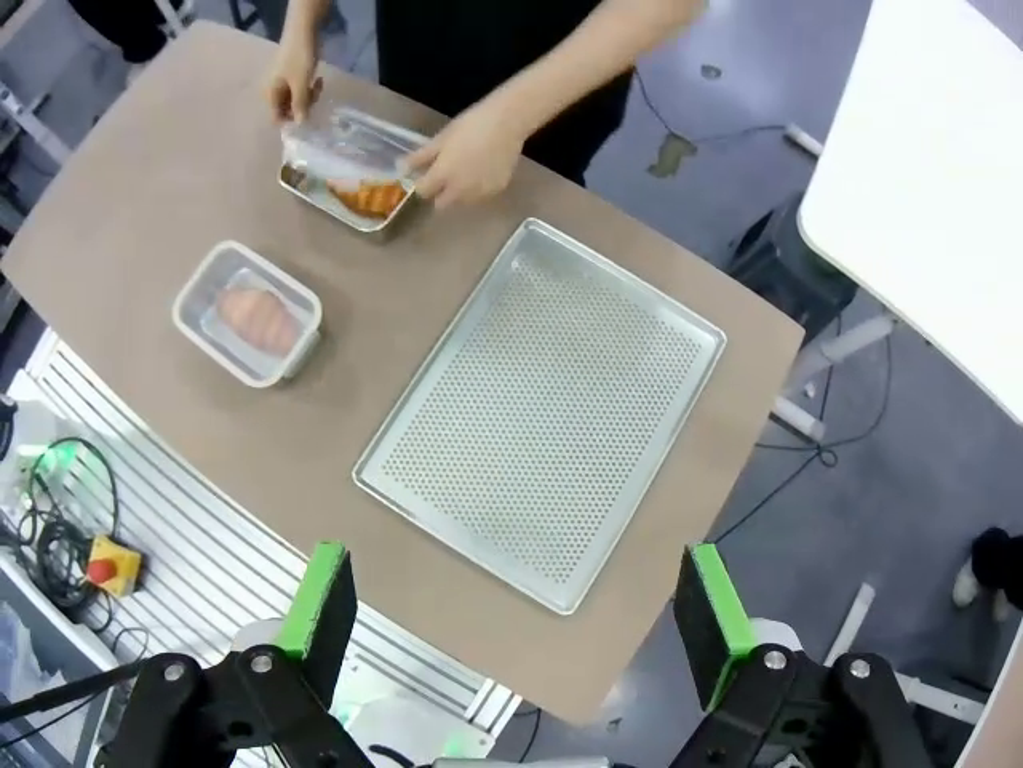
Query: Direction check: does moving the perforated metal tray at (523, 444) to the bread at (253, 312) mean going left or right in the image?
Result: left
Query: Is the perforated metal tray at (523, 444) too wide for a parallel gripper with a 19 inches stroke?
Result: No
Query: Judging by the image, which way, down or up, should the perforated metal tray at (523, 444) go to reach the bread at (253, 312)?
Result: up
